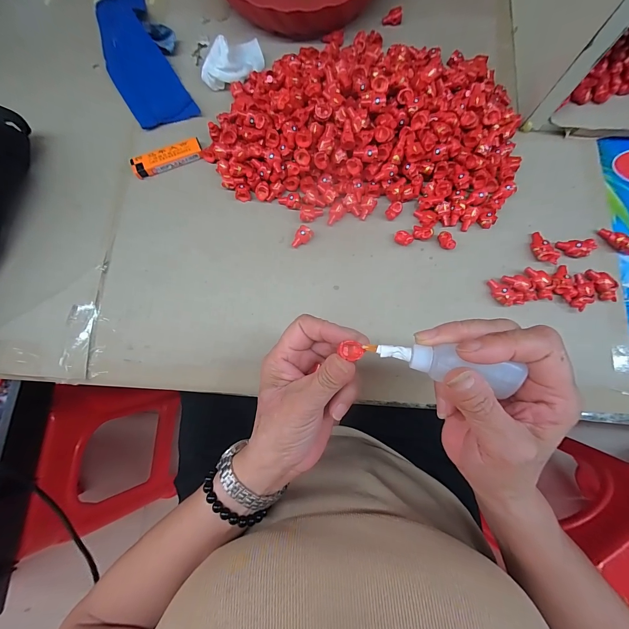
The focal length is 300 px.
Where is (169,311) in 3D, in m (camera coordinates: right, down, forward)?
(-0.155, -0.004, 0.318)

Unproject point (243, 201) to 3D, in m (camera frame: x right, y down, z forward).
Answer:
(-0.082, -0.129, 0.340)

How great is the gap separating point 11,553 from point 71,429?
193mm

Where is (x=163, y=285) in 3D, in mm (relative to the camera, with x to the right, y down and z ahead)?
(-162, -31, 320)

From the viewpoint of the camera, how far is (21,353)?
317mm

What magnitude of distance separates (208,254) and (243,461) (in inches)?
8.39

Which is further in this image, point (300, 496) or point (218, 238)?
point (218, 238)

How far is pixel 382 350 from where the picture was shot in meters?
0.193

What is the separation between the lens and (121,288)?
1.057 ft

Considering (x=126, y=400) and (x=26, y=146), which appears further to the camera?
(x=126, y=400)

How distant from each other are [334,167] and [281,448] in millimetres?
286

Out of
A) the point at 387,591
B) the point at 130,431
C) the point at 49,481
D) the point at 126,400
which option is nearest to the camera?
the point at 387,591

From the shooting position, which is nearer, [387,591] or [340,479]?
[387,591]

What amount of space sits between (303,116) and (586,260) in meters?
0.336

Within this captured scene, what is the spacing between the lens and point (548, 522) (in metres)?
0.207

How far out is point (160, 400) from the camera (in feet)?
2.572

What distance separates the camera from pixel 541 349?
0.158 meters

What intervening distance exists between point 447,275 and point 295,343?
194 millimetres

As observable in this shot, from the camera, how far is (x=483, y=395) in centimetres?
16.9

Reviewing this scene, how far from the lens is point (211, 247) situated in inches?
12.93

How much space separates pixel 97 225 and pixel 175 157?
0.118 meters

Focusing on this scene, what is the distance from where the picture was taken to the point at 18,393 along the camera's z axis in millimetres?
470

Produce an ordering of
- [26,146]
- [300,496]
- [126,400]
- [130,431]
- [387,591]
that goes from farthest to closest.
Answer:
[130,431] > [126,400] > [26,146] > [300,496] > [387,591]
